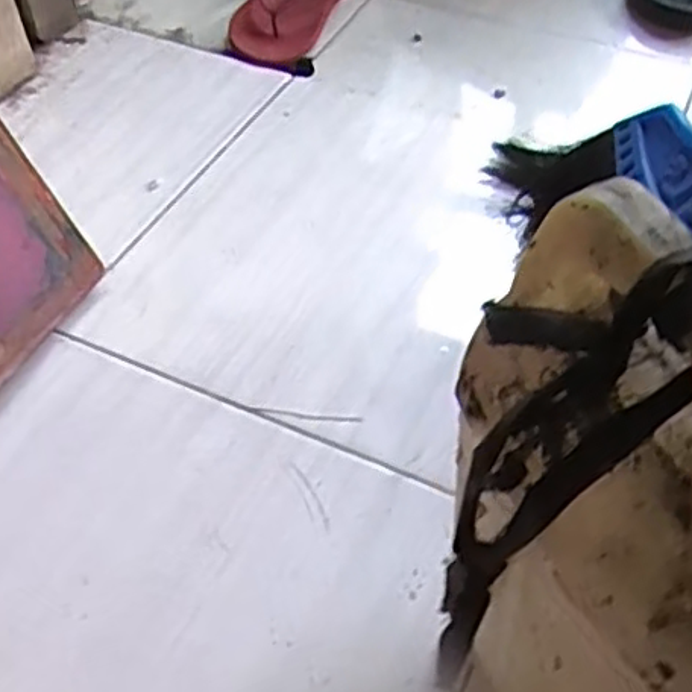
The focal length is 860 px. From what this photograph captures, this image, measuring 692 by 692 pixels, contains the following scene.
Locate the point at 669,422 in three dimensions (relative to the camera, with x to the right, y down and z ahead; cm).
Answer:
(11.1, 2.6, 29.5)

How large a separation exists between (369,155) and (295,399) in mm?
293

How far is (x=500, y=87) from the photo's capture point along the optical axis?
0.897 m

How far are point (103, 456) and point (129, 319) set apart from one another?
0.126m

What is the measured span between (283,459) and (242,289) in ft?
0.544

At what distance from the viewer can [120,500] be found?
61.0cm

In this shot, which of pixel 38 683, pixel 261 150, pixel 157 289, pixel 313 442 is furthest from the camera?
pixel 261 150

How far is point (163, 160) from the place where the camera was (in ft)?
2.682

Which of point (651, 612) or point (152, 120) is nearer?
point (651, 612)

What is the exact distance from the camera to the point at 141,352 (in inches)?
27.09

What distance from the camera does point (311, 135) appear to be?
0.852m

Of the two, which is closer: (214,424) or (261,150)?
(214,424)

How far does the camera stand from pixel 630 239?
281mm

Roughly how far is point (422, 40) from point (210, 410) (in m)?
0.524

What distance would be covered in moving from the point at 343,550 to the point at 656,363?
0.319 metres

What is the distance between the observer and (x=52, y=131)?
0.867 metres

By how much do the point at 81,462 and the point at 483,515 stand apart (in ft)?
1.197

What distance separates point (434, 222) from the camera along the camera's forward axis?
2.531 feet

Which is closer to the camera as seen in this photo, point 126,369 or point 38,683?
point 38,683

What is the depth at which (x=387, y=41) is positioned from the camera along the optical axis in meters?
0.955

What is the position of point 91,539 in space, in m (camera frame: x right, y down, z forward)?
(-0.168, 0.128, 0.592)

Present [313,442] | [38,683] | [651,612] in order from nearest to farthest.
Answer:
[651,612] → [38,683] → [313,442]

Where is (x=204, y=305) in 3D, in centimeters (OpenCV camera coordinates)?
(-11.5, -3.3, 70.7)
